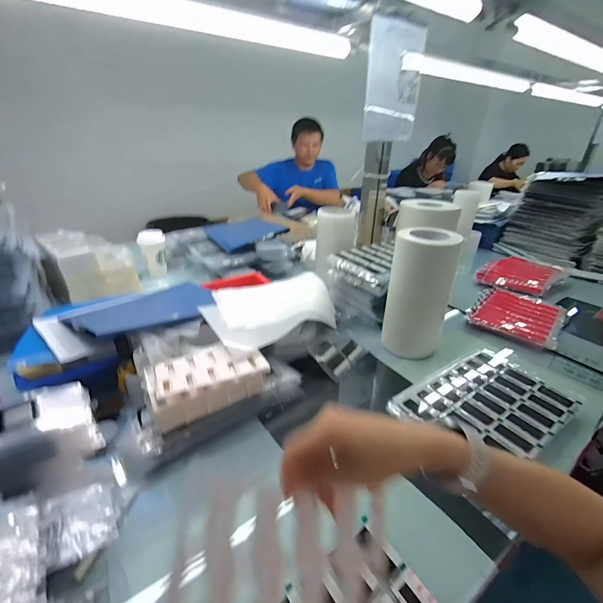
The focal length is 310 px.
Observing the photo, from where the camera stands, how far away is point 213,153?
256.3cm

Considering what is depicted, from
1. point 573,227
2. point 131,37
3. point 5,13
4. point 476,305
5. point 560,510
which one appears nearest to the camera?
point 560,510

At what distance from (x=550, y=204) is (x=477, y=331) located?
0.951m

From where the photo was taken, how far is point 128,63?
212.8 centimetres

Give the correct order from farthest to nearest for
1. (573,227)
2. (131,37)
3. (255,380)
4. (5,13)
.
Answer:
(131,37) > (5,13) > (573,227) > (255,380)

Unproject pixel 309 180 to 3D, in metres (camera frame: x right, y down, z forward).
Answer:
(0.048, -0.751, 1.913)

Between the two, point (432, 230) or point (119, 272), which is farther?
point (119, 272)

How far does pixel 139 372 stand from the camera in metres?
0.535

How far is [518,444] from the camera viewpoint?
49.3 cm

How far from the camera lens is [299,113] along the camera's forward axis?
2.175 m

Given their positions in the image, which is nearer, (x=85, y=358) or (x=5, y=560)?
(x=5, y=560)

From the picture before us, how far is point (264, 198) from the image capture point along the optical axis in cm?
167.6

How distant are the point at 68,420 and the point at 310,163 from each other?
6.205ft

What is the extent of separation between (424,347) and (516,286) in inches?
19.71

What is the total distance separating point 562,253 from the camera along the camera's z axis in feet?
4.476

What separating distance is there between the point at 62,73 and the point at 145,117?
511mm

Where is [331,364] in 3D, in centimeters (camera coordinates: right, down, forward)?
(6.6, 13.9, 67.2)

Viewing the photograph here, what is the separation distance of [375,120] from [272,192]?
0.843 m

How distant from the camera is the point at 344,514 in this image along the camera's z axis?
0.266 metres

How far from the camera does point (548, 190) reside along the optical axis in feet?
4.306

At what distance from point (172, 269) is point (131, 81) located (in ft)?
6.292

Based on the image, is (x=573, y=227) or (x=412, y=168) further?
(x=412, y=168)

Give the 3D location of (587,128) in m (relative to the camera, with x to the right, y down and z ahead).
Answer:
(1.880, -1.133, 2.016)
